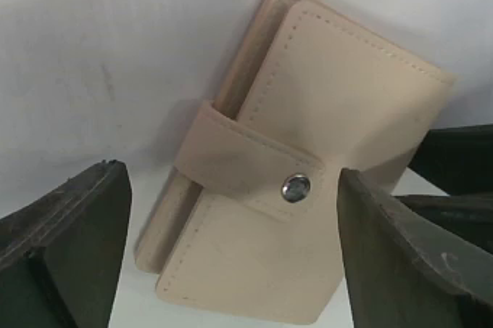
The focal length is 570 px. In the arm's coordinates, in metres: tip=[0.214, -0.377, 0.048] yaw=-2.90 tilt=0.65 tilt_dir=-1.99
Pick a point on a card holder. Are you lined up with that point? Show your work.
Card holder: pixel (309, 115)
Spot straight below the gripper: (201, 146)
Gap right in the picture ≈ 0.035 m
Gap up in the picture ≈ 0.005 m
Picture right, in the arm's axes = (cos(yaw), sin(yaw)) = (cos(-2.90), sin(-2.90)) = (-0.971, -0.239)
Picture up, in the arm's axes = (-sin(yaw), cos(yaw)) = (0.239, -0.971)
Move = gap right × picture right + gap up × picture up = 0.035 × (-0.971, -0.239) + 0.005 × (0.239, -0.971) = (-0.033, -0.013) m
Target = tip + move = (0.214, -0.377) + (-0.033, -0.013) = (0.181, -0.390) m
Distance to move = √((-0.033)² + (-0.013)²) = 0.035 m
Lined up (within 0.02 m)? 0.035 ≥ 0.02, so no
